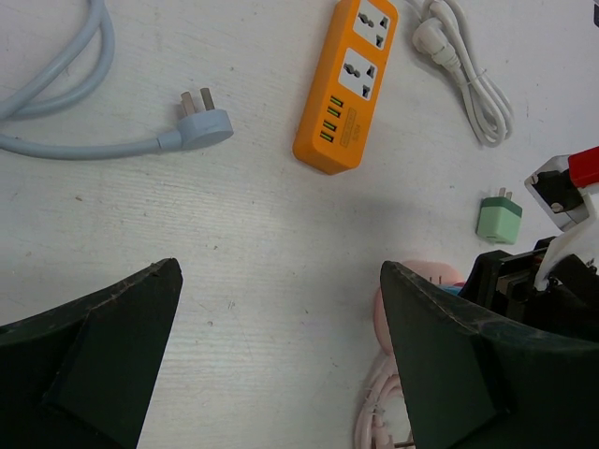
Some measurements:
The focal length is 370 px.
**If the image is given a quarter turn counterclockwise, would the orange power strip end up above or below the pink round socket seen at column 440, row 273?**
below

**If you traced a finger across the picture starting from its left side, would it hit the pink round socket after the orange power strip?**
yes

